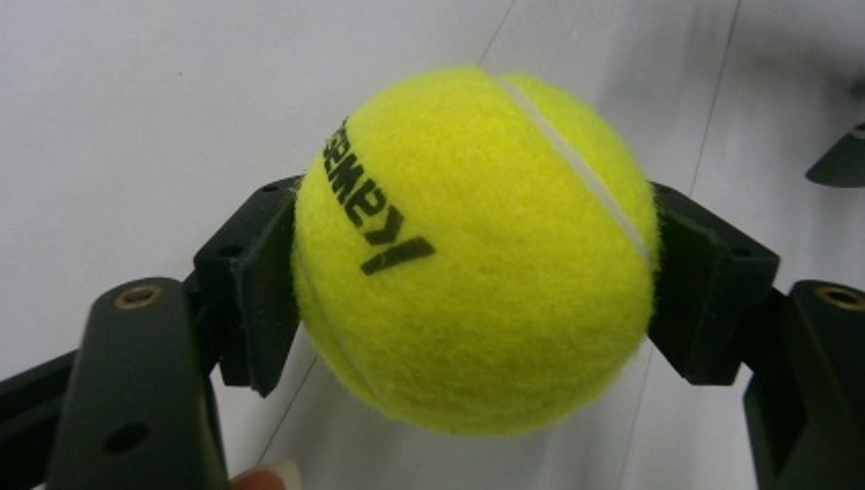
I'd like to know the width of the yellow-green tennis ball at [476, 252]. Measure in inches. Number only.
2.0
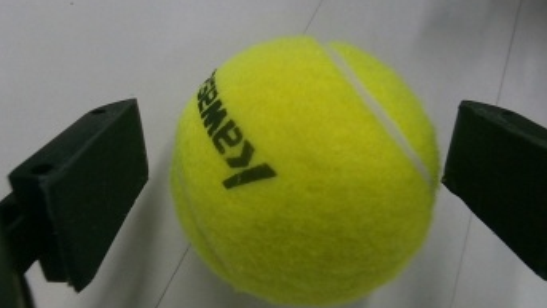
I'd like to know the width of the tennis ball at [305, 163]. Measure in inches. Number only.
2.1
